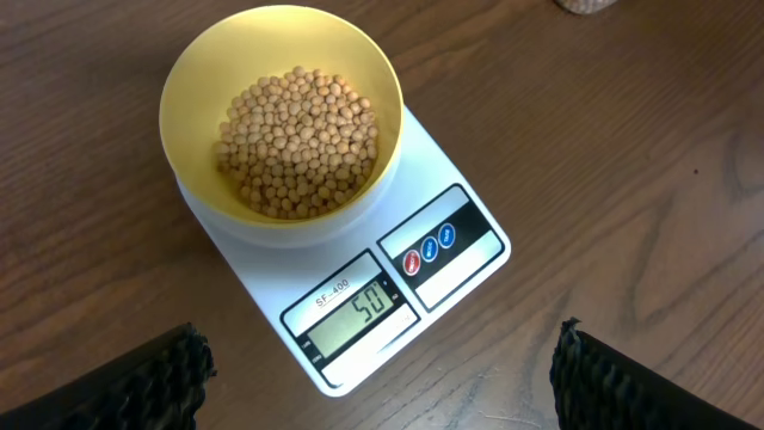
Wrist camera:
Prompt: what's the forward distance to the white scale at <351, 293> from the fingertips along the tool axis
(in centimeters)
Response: 12.0 centimeters

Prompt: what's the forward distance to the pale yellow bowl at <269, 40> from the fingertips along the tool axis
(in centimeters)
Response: 16.3 centimeters

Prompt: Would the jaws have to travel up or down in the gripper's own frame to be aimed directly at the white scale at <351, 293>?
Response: down

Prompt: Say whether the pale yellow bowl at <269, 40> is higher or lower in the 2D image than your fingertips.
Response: higher

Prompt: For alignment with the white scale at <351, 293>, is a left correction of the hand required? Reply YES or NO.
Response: YES

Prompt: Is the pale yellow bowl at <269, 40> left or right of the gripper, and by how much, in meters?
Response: left by 0.064 meters

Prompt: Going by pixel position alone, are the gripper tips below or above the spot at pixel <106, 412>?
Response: above

